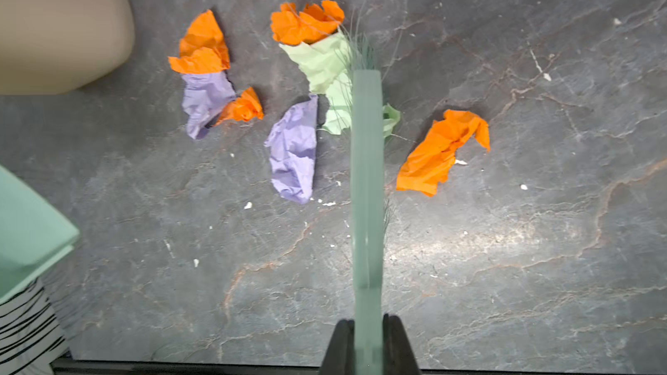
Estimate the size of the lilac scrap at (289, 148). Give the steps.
True size ≈ 8.6 cm
Opposite edges: (285, 198), (293, 105)
Size in pixels = sqrt((293 - 285)^2 + (198 - 105)^2) = 93 px
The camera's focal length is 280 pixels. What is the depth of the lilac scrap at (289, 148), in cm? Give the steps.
Distance from the camera = focal length * true size / size in pixels = 280 * 8.6 / 93 = 25.9 cm
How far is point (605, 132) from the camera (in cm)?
19.7
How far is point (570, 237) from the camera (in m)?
0.216
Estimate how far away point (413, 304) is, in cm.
26.9
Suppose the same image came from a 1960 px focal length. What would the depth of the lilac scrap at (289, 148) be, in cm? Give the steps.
Distance from the camera = focal length * true size / size in pixels = 1960 * 8.6 / 93 = 181.2 cm
